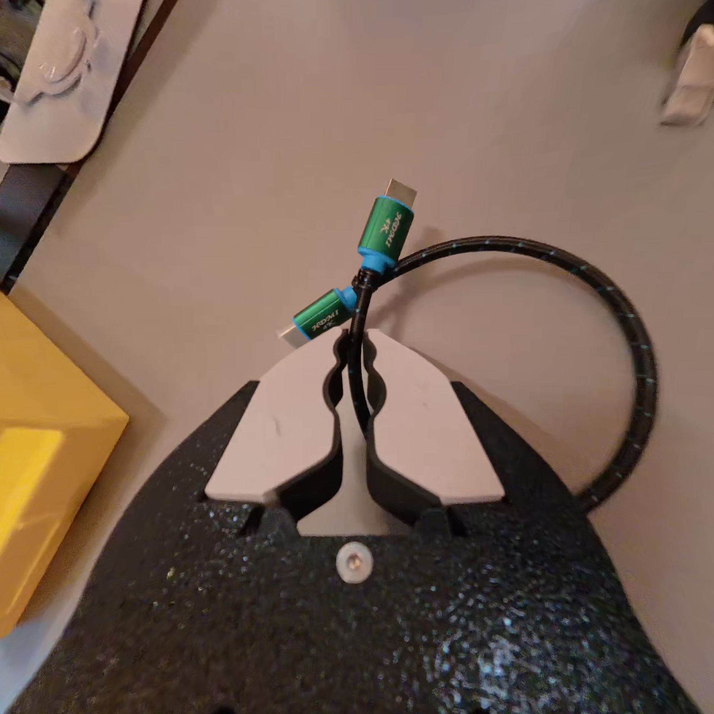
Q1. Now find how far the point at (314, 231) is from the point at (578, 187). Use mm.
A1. Around 147 millimeters.

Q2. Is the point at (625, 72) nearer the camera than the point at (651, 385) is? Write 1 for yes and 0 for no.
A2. 0

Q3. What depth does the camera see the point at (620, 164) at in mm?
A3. Roughly 147 millimeters.

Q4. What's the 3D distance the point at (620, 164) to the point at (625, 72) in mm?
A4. Estimated: 51 millimeters.

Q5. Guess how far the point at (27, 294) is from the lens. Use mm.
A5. I'd estimate 280 millimeters.

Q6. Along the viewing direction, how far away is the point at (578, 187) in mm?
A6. The point at (578, 187) sits about 151 millimeters away.

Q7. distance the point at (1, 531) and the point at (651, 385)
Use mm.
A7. About 334 millimeters, straight-line.

